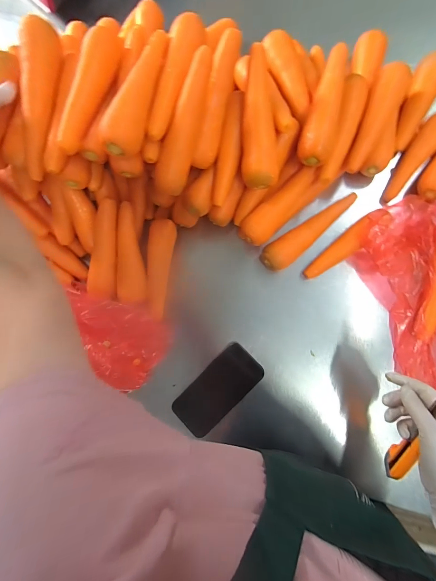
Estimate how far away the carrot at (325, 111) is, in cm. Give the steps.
Edges: (344, 43), (309, 165)
Actual size across the line of sight ≈ 18.8 cm
Apparent size = √((344 - 309)² + (165 - 43)²) = 127 px
Focal length ≈ 270 px
Depth = focal length · actual size / apparent size = 270 · 18.8 / 127 = 40.0 cm
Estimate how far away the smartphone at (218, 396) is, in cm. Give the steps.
Edges: (183, 424), (251, 356)
Actual size across the line of sight ≈ 16.8 cm
Apparent size = √((251 - 183)² + (424 - 356)²) = 96 px
Depth = focal length · actual size / apparent size = 270 · 16.8 / 96 = 47.2 cm
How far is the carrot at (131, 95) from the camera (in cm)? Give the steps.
Edges: (159, 30), (127, 156)
Actual size across the line of sight ≈ 15.9 cm
Apparent size = √((159 - 127)² + (156 - 30)²) = 130 px
Depth = focal length · actual size / apparent size = 270 · 15.9 / 130 = 33.0 cm
